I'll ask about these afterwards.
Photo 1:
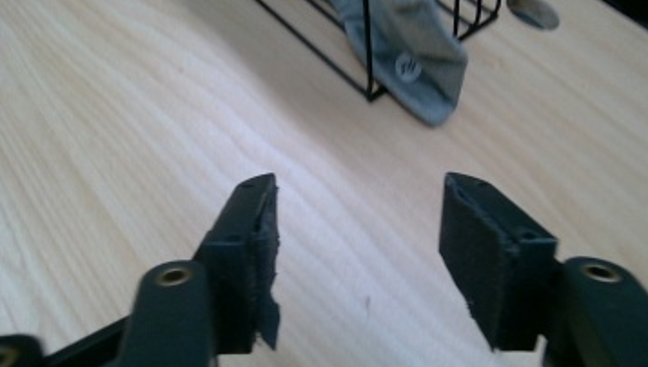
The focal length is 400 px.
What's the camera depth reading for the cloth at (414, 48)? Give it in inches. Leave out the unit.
9.0
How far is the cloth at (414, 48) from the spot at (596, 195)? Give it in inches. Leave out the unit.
5.6
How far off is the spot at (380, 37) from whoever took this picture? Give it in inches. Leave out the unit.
9.7
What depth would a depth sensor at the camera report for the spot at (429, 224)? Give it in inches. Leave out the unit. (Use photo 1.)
8.1
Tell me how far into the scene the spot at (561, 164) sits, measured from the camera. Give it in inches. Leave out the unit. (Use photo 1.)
9.7
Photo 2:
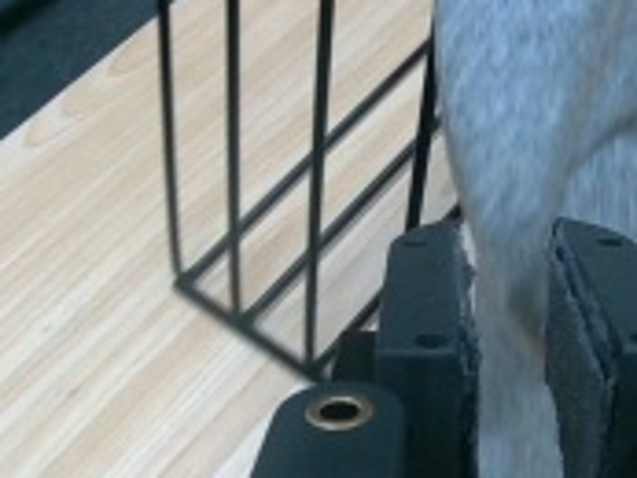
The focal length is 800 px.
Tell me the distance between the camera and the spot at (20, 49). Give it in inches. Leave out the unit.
64.4
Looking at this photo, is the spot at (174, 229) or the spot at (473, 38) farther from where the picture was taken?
spot at (174, 229)
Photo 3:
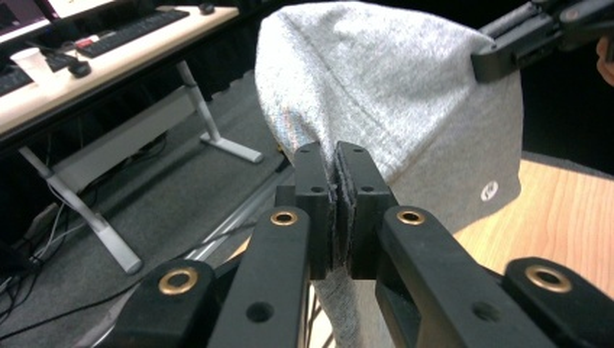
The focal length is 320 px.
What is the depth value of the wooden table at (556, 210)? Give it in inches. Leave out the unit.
17.0
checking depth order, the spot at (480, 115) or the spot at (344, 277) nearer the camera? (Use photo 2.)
spot at (480, 115)
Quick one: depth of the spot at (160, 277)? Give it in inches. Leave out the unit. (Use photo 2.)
11.3
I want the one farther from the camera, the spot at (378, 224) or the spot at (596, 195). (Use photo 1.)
spot at (596, 195)
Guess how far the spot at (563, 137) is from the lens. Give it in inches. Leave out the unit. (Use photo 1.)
10.3
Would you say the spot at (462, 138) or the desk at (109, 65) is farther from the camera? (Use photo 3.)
desk at (109, 65)
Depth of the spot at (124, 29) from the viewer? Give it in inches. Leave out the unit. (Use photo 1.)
9.3
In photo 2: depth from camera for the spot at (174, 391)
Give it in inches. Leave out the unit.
10.1
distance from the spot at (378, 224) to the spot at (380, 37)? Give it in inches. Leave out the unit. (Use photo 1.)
4.8
